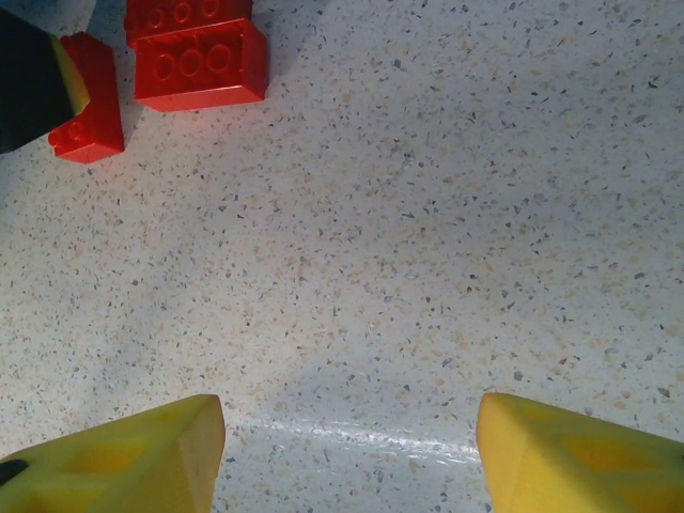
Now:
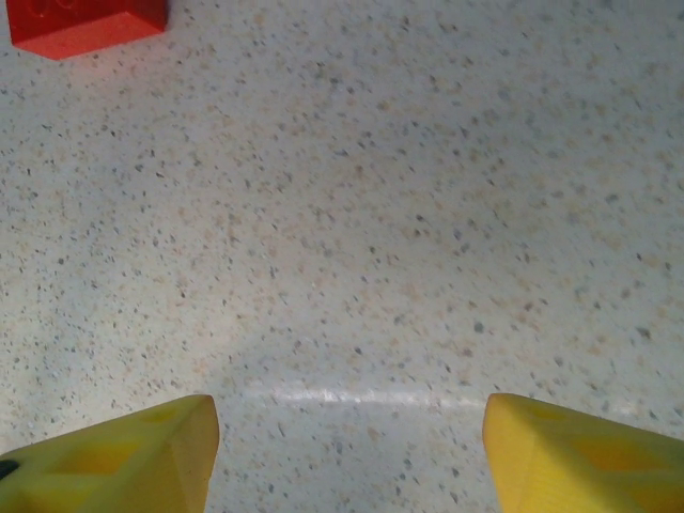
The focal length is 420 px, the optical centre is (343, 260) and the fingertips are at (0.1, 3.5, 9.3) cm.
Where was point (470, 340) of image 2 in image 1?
[510, 386]
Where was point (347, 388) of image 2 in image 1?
[394, 421]
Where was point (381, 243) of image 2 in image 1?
[436, 294]
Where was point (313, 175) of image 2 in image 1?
[381, 231]
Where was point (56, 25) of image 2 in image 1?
[174, 88]
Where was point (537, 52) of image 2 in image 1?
[581, 152]
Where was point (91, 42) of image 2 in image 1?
[196, 102]
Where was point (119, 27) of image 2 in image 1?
[224, 92]
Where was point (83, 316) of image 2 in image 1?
[149, 334]
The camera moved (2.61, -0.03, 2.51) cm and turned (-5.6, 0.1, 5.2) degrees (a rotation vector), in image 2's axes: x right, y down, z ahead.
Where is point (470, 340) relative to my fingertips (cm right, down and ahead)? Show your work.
Match in image 1: (510, 386)
Lens distortion: small
Corrected for the turn = (510, 386) rotated by (5.6, -0.1, -5.2) degrees = (514, 327)
Shift in x = 514 - 470 = 44 px
Pixels from centre = 514 - 343 = 171 px
Depth = (focal length * move right - pixels from centre * move ahead) / shift = (420 * 2.61 - 171 * 2.51) / 44 = (1096.2 - 429.21) / 44 = 666.99 / 44 = 15.2 cm
Right of the camera = (x - centre x) * depth / focal length = (470 - 343) * 15.2 / 420 = 4.6 cm
Down from the camera = (y - centre y) * depth / focal length = (340 - 260) * 15.2 / 420 = 2.9 cm
From the fingertips = (right, down, depth) - fingertips = (4.6, 2.9, 15.2) - (0.1, 3.5, 9.3) = (4.5, -0.6, 5.9) cm
Between the fingers? no
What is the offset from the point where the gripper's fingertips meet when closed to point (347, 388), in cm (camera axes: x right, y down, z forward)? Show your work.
Match in image 1: (394, 421)
Lens distortion: small
Corrected for the turn = (394, 421) rotated by (5.6, -0.1, -5.2) degrees = (404, 370)
Shift in x = 404 - 347 = 57 px
Pixels from centre = 404 - 343 = 61 px
Depth = (focal length * move right - pixels from centre * move ahead) / shift = (420 * 2.61 - 61 * 2.51) / 57 = (1096.2 - 153.11) / 57 = 943.09 / 57 = 16.5 cm
Right of the camera = (x - centre x) * depth / focal length = (347 - 343) * 16.5 / 420 = 0.2 cm
Down from the camera = (y - centre y) * depth / focal length = (388 - 260) * 16.5 / 420 = 5.0 cm
From the fingertips = (right, down, depth) - fingertips = (0.2, 5.0, 16.5) - (0.1, 3.5, 9.3) = (0.1, 1.5, 7.2) cm
Between the fingers? no
